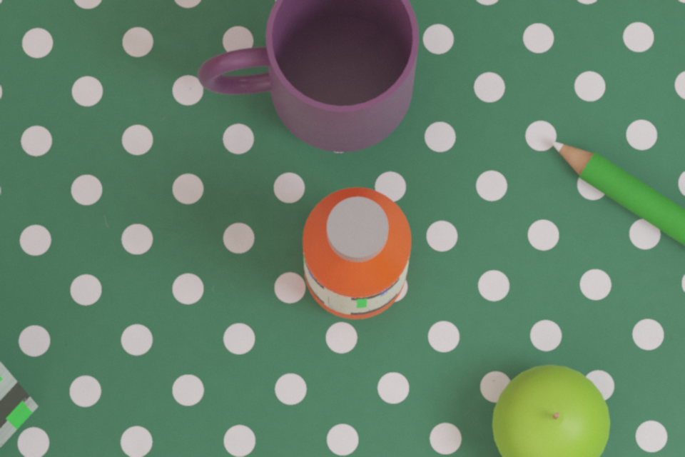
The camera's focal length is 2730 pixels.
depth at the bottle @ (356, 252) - 4.3 feet
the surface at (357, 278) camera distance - 4.4 feet
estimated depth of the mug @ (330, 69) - 4.8 feet
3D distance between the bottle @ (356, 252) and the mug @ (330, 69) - 0.5 feet
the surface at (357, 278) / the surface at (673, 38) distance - 0.8 feet
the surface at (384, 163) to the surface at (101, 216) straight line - 0.5 feet
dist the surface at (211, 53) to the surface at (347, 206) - 0.6 feet
